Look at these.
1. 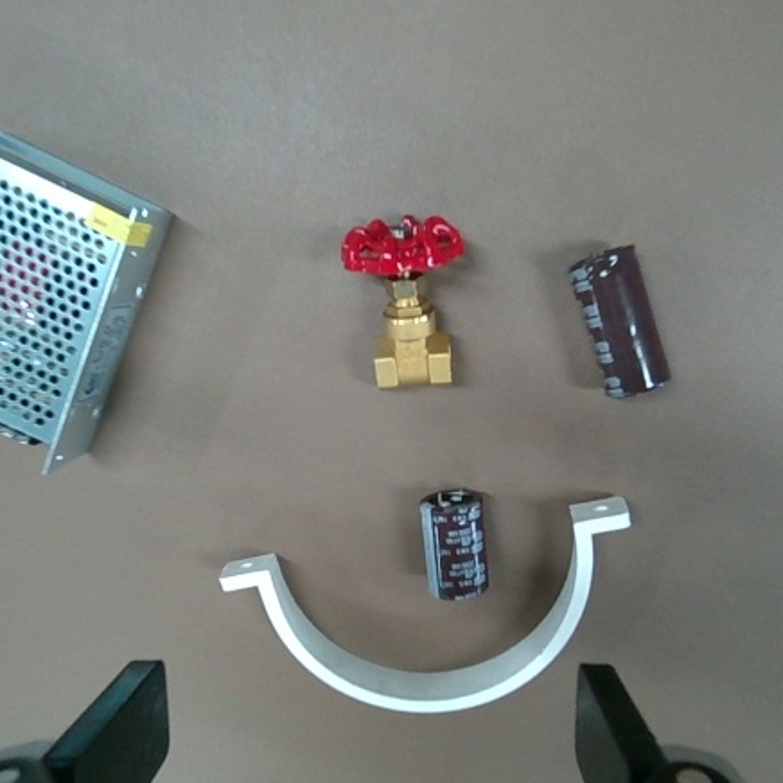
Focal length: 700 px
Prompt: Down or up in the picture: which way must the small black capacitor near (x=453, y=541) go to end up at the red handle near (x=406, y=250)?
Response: Up.

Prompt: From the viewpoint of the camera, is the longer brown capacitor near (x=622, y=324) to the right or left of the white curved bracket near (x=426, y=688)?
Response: Right.

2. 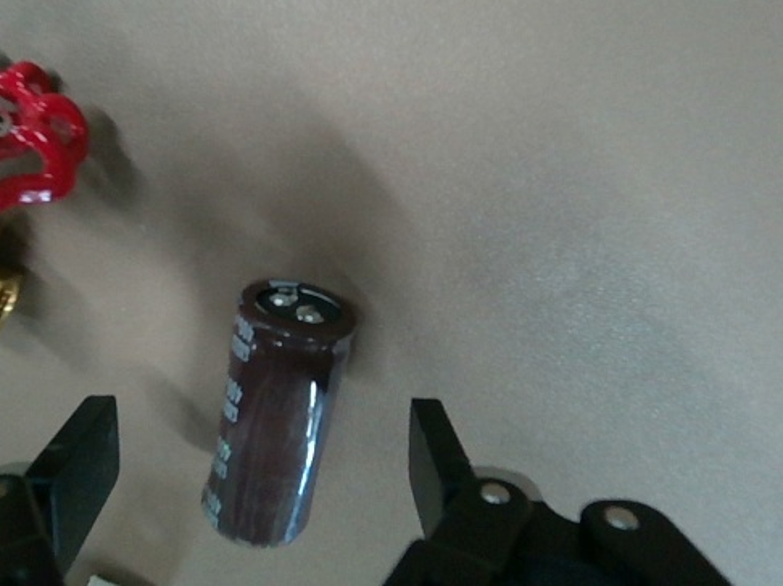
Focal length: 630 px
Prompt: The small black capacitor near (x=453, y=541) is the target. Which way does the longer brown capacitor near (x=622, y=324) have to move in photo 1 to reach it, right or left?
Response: Left.

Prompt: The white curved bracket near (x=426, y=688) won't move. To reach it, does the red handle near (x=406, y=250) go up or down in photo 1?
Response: Down.

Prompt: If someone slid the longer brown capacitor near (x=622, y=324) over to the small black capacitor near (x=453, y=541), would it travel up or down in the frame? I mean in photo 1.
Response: Down.

